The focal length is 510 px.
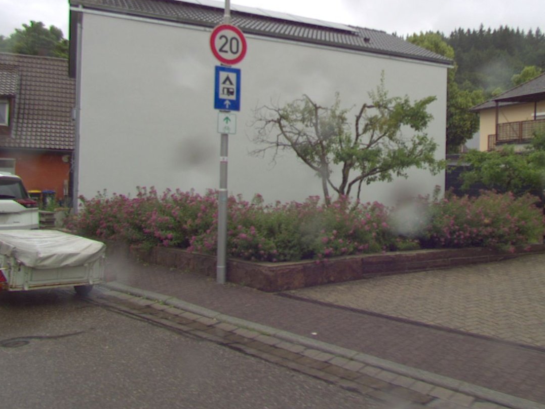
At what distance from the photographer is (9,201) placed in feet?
28.9

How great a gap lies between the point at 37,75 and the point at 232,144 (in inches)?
740

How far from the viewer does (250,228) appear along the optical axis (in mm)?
7111

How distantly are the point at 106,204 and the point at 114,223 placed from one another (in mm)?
464

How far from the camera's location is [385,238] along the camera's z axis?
8290 mm

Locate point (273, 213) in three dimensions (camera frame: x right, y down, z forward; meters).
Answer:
(0.03, 0.12, 7.61)

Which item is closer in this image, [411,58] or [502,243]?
[502,243]

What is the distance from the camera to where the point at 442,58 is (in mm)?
16510

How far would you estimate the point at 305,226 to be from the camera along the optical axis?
7390mm

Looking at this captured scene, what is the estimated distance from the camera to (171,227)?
8.65 meters

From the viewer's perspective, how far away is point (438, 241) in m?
8.47

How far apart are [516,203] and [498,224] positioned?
1.00 m

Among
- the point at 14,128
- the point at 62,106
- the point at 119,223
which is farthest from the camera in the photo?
the point at 62,106

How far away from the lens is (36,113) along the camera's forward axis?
26474 millimetres

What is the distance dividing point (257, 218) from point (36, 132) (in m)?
21.4

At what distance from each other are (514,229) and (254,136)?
24.7 feet

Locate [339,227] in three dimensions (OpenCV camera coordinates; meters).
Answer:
(1.00, 0.33, 7.48)

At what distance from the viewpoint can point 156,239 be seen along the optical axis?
9.27m

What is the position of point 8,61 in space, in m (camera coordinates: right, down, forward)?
(-13.87, -7.37, 27.76)

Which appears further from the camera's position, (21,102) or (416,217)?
(21,102)

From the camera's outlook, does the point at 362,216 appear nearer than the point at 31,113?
Yes

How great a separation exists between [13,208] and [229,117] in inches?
248

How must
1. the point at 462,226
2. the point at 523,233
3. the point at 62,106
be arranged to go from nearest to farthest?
the point at 462,226 → the point at 523,233 → the point at 62,106
